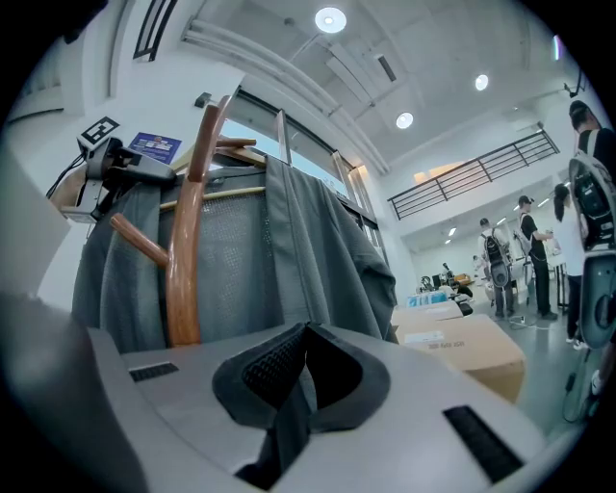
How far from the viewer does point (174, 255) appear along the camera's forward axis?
4.71 inches

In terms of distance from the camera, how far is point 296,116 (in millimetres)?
2335

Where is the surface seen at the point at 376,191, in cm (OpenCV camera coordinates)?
(182.9, -156.3, 353.3)

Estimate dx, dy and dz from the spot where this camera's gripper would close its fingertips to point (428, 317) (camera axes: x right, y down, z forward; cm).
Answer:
(57.2, 26.6, 42.4)

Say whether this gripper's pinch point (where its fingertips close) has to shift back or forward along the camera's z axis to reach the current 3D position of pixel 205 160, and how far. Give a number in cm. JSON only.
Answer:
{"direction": "forward", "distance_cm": 3.5}

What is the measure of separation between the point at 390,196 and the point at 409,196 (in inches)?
23.87

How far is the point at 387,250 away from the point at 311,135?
10.543 feet

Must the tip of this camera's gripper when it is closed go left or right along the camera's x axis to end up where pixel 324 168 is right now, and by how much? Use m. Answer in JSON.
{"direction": "right", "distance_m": 0.355}

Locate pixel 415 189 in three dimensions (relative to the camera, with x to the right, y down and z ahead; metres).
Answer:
(3.277, -1.850, 3.688)

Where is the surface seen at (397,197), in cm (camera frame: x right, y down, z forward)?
(282.2, -164.5, 407.8)

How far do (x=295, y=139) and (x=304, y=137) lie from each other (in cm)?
46.5

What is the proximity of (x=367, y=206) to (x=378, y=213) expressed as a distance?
34.1 centimetres

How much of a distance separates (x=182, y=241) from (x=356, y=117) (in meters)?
4.639

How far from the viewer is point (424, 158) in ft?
11.113

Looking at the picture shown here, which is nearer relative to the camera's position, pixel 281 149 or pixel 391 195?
pixel 281 149

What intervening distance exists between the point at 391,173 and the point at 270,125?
4.031m

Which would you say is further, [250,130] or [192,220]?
[250,130]

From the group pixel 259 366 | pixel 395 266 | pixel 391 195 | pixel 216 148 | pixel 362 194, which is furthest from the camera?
pixel 391 195

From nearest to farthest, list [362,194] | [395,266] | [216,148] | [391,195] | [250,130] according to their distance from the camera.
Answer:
[216,148] < [250,130] < [395,266] < [362,194] < [391,195]

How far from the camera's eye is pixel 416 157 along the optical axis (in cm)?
357.2

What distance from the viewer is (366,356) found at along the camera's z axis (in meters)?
0.063

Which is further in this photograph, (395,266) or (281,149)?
(395,266)

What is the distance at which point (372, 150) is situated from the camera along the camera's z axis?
3.558m

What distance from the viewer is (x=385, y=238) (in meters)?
3.277

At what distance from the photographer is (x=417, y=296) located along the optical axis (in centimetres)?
165.3

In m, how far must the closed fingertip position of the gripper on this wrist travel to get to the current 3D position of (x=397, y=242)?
3.954

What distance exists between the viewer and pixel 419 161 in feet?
11.564
